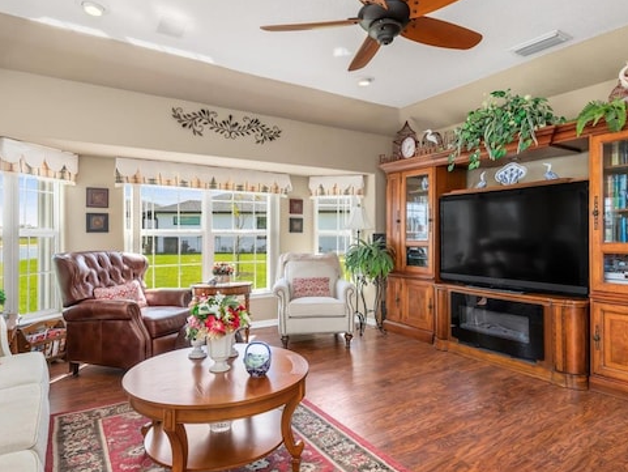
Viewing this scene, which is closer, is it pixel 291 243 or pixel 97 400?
pixel 97 400

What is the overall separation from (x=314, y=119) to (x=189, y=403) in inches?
149

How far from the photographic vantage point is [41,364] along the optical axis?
251 cm

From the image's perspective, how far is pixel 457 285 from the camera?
433 centimetres

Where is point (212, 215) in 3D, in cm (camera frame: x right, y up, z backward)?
(-138, 29, -537)

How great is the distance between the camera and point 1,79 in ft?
11.0

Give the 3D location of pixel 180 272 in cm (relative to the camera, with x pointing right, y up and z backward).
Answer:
(-174, -48, -519)

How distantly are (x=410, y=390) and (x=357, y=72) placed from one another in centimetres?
299

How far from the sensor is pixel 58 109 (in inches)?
140

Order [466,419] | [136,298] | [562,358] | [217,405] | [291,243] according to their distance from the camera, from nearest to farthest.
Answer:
[217,405] < [466,419] < [562,358] < [136,298] < [291,243]

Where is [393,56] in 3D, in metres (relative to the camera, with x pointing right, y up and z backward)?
(0.73, 1.63, -3.55)

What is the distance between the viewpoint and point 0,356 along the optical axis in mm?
2575

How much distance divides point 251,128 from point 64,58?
1853mm

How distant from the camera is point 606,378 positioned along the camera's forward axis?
314 cm

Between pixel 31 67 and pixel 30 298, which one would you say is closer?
pixel 31 67

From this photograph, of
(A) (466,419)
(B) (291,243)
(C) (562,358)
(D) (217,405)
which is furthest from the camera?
(B) (291,243)

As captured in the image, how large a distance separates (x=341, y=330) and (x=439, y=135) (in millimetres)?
2576

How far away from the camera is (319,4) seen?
8.88ft

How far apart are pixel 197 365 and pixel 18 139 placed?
9.05 ft

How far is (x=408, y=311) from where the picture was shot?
4.92m

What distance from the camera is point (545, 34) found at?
10.2 feet

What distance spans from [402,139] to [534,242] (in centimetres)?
218

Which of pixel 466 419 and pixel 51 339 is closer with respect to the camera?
pixel 466 419
